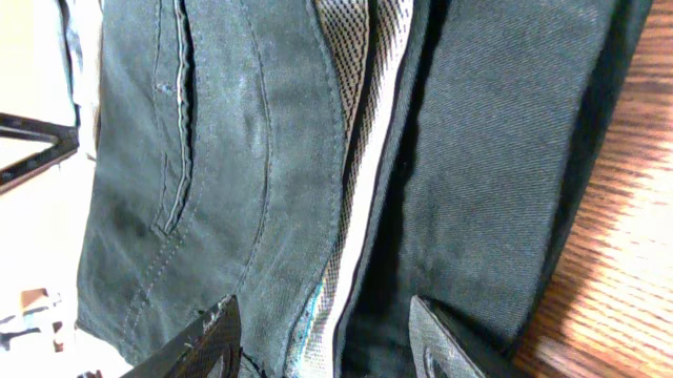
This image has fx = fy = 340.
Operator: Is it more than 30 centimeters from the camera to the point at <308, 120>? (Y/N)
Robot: N.
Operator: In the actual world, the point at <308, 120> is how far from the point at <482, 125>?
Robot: Just about 5.6 centimeters.
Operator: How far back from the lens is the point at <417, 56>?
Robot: 8.7 centimeters, roughly.
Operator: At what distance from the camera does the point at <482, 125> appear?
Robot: The point at <482, 125> sits about 8.0 centimeters away.
